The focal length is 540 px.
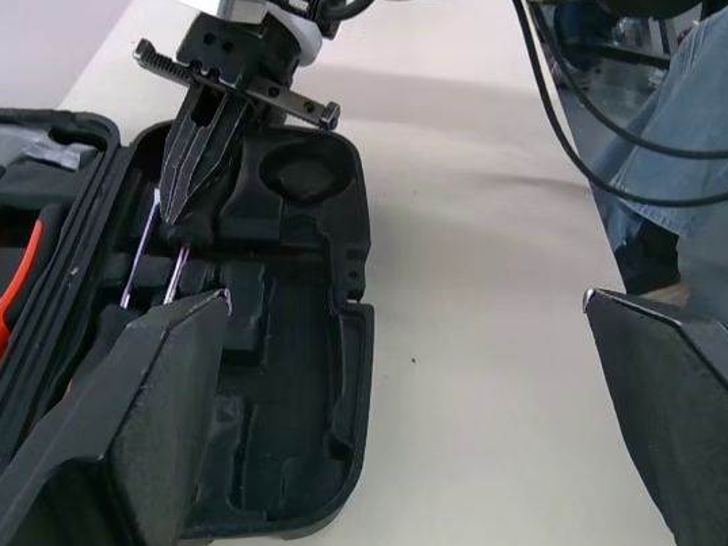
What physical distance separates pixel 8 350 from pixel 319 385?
132 mm

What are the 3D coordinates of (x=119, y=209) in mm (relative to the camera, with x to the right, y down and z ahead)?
(-131, -34, 287)

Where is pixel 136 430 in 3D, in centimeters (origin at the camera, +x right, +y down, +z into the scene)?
(-2.7, 1.9, 6.3)

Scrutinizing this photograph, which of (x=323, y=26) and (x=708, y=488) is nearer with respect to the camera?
(x=708, y=488)

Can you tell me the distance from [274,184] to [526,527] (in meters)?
0.221

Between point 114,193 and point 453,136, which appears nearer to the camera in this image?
point 114,193

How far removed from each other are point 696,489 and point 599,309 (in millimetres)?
36

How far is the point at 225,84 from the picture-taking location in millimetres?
249

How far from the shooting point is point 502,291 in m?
0.303

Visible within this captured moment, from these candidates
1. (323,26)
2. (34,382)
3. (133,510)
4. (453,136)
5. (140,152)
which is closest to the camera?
(133,510)

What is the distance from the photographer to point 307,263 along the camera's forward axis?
290mm

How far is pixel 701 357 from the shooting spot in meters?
0.070

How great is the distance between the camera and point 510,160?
38.3 cm

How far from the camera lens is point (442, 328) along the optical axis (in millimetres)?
284

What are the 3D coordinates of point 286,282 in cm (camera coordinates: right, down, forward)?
(-4.0, 0.5, 28.2)

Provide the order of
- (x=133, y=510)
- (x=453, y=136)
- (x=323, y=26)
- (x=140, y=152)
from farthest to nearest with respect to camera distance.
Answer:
(x=453, y=136)
(x=140, y=152)
(x=323, y=26)
(x=133, y=510)

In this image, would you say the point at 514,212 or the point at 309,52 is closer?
the point at 309,52

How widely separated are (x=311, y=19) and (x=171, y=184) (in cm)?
10.4

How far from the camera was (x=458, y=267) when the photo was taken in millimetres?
313

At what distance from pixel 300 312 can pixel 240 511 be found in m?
0.101

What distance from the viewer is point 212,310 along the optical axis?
0.095m

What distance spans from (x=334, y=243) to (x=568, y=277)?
0.141m

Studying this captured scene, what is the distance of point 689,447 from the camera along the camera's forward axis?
0.235 ft
